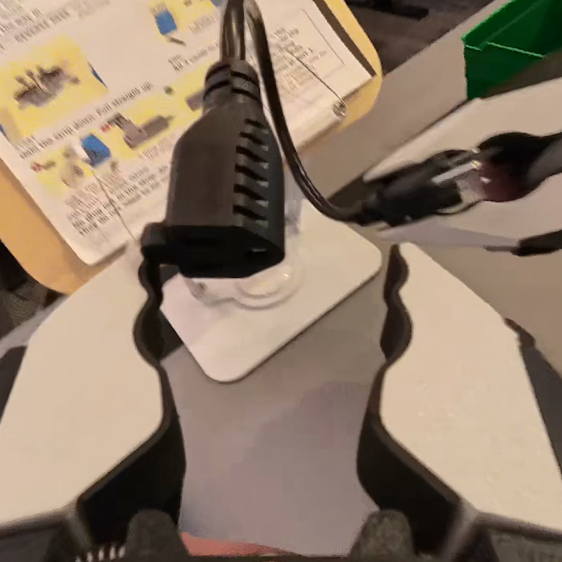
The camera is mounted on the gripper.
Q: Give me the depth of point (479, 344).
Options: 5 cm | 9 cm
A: 9 cm
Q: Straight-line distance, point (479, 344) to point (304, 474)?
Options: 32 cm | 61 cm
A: 32 cm
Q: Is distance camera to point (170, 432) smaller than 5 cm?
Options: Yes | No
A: No
